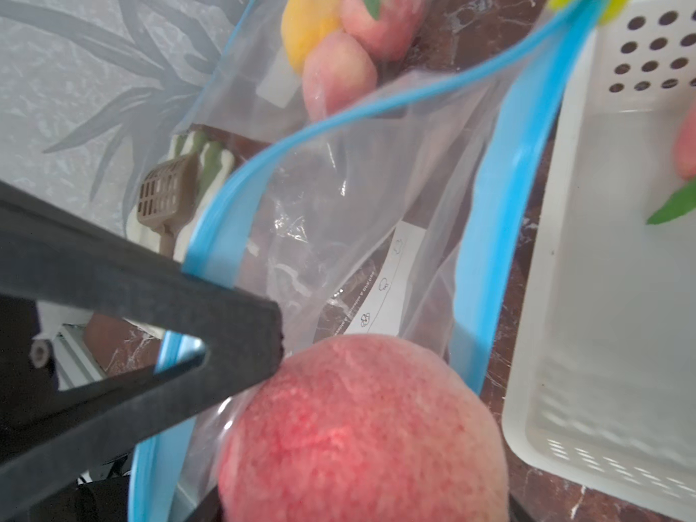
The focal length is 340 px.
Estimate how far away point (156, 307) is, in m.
0.065
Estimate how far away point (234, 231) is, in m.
0.073
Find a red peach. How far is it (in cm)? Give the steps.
Pixel: (338, 70)
Edges: (303, 90), (367, 54)
Size in the image = √((367 - 303)² + (90 - 54)²) = 73 px
Real size ≈ 6.7 cm
Depth = focal length × real size / size in the image = 340 × 6.7 / 73 = 31.2 cm
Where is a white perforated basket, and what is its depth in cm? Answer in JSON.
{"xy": [678, 398], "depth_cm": 21.2}
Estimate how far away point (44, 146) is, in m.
0.433
